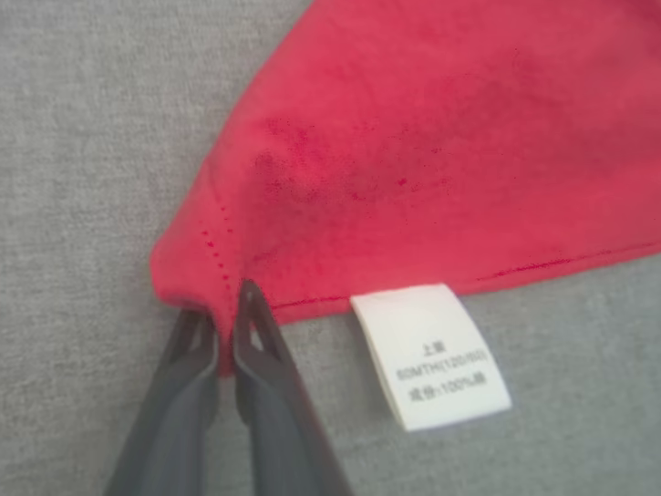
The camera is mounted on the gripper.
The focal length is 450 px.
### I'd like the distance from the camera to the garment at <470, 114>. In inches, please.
Around 5in.

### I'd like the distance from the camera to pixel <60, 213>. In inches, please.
Around 4in.

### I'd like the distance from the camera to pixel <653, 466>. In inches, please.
Around 6in.

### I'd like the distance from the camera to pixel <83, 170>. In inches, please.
Around 4in.

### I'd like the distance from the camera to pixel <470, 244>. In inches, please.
Around 5in.

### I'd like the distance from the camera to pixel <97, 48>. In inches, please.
Around 4in.

